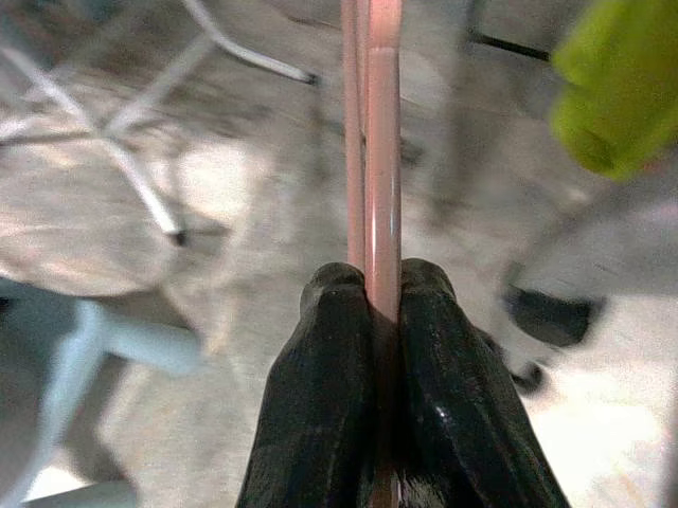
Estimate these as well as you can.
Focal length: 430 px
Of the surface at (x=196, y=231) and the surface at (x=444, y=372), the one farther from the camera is the surface at (x=196, y=231).
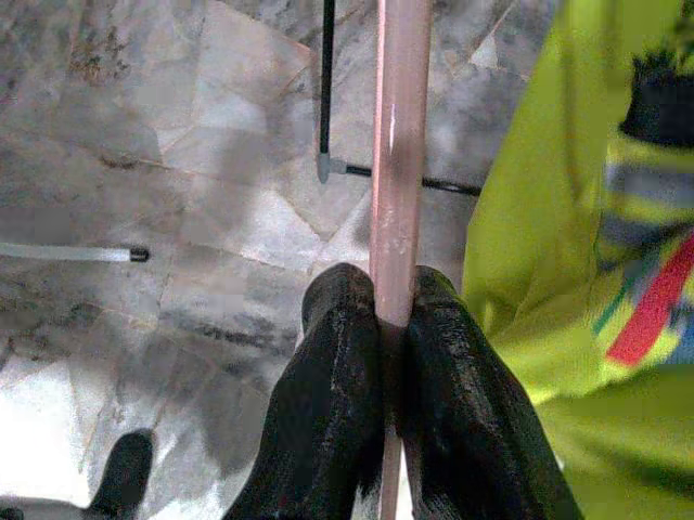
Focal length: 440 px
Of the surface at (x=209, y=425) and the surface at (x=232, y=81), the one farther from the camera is the surface at (x=232, y=81).
